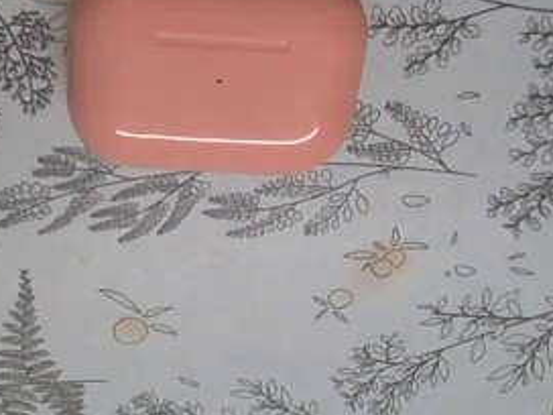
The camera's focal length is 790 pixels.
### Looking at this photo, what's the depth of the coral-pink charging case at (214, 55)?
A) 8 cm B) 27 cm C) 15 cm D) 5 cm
C) 15 cm

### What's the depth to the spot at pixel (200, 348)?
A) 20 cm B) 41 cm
A) 20 cm

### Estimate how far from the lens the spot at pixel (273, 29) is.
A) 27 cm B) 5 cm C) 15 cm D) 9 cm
C) 15 cm

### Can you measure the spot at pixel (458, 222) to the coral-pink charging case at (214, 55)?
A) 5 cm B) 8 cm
B) 8 cm

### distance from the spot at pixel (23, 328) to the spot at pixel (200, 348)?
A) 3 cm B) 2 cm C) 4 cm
C) 4 cm

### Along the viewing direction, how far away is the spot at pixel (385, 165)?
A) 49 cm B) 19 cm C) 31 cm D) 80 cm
B) 19 cm

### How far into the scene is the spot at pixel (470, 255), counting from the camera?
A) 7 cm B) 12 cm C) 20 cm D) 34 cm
C) 20 cm

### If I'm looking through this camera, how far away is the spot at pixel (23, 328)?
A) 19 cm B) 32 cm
A) 19 cm

